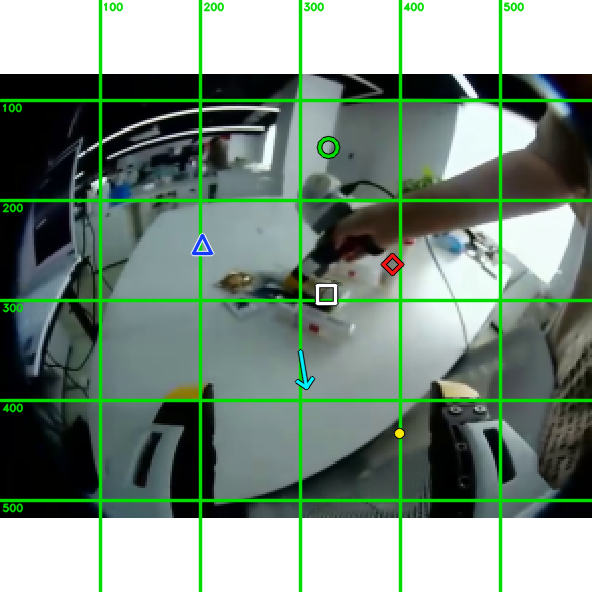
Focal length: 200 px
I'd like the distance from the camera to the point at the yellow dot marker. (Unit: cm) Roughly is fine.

18 cm

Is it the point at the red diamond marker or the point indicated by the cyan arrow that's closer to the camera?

The point indicated by the cyan arrow

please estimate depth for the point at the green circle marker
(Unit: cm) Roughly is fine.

223 cm

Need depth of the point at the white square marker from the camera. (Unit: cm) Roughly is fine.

32 cm

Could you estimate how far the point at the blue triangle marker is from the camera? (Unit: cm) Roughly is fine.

47 cm

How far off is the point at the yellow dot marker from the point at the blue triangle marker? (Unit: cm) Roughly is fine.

60 cm

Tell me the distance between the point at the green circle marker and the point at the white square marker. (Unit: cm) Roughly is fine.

297 cm

